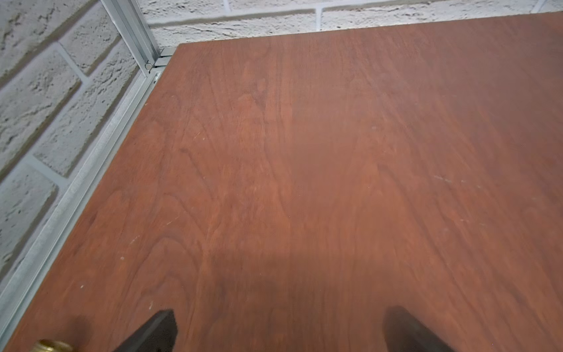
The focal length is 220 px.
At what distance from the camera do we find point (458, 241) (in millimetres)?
149

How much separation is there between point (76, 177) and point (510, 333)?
411 millimetres

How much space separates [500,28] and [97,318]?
0.502 metres

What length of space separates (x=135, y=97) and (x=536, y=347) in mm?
461

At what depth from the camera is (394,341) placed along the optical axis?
0.084m

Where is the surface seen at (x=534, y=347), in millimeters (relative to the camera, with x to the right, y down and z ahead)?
(134, 85, 113)

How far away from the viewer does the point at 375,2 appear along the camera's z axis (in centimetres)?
34.8

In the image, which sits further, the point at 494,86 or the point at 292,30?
the point at 292,30

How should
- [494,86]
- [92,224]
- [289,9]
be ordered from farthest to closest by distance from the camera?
[289,9], [494,86], [92,224]

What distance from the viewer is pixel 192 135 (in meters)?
0.243

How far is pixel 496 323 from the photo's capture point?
0.121 meters

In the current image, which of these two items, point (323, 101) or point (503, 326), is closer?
point (503, 326)

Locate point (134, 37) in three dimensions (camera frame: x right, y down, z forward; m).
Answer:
(-0.224, -0.196, 0.348)

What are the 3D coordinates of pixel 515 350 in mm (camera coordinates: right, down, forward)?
(124, 87, 113)

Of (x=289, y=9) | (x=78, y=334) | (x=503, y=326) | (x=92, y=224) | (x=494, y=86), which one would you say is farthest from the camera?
(x=289, y=9)

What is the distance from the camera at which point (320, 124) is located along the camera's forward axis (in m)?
0.226

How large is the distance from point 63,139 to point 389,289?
0.359m

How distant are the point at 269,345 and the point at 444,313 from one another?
0.105 m

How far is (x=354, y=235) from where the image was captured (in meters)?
0.159

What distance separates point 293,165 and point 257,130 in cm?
5.9

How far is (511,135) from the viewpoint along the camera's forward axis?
19.1 cm

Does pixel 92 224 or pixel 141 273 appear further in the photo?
pixel 92 224

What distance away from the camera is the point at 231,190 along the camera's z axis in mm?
193
